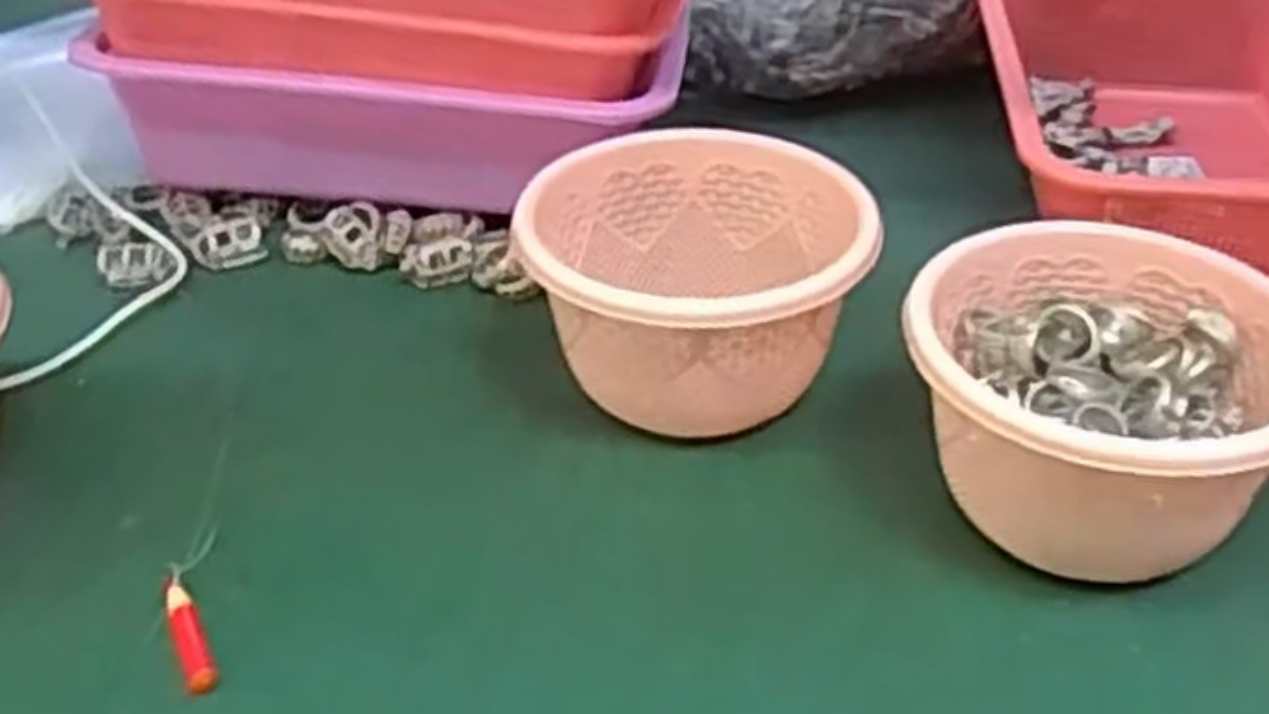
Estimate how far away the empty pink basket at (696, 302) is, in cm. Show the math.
Edges: (511, 240), (885, 240)
Real span ~ 16.2 cm
Span in the image = 885 - 511 = 374 px
Focal length ~ 1320 px
Depth = focal length * real span / span in the image = 1320 * 16.2 / 374 = 57.2 cm
